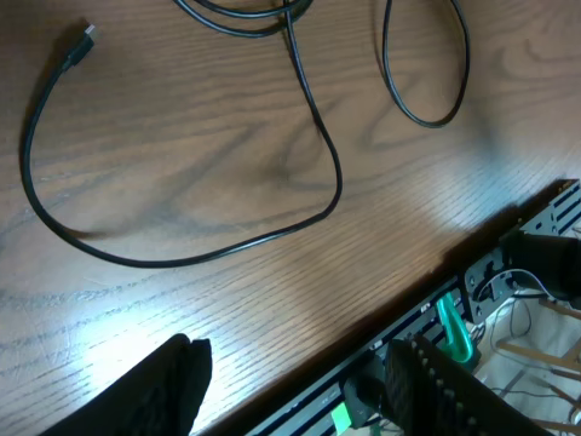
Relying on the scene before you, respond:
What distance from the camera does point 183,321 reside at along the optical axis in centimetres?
27.8

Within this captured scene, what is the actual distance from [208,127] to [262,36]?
0.084 metres

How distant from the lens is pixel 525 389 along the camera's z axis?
6.665ft

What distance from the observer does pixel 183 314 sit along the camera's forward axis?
0.913ft

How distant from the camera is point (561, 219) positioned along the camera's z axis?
52.2 cm

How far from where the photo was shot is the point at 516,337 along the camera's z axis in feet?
6.687

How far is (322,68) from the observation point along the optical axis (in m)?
0.331

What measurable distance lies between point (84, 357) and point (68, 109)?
0.152 meters

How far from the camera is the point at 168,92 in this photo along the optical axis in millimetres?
266

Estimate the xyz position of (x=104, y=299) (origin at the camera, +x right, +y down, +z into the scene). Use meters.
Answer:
(-0.118, 0.052, 0.251)

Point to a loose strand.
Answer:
(141,262)

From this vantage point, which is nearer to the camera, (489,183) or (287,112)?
(287,112)

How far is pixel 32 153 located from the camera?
0.227 meters

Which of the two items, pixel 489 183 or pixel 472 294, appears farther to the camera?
pixel 489 183

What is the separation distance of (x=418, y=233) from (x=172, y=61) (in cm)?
27.9

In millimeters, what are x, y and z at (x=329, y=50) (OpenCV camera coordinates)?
(34, -143, 334)

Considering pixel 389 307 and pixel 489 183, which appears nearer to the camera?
pixel 389 307

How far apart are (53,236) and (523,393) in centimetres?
242.4
